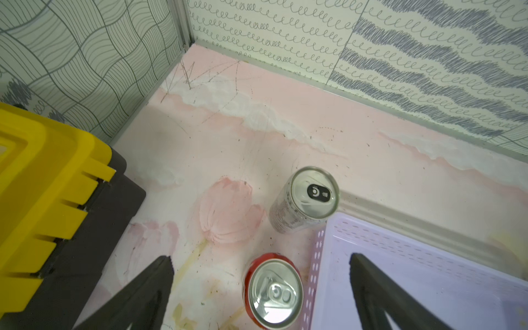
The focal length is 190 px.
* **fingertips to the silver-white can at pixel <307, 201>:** 0.107m
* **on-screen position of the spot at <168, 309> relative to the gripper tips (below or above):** below
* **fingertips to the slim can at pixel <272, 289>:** 0.110m
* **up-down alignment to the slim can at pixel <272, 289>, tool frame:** down by 0.099m
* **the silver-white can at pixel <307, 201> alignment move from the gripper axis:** right by 0.048m and down by 0.032m
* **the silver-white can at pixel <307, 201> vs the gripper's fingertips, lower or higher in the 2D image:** higher
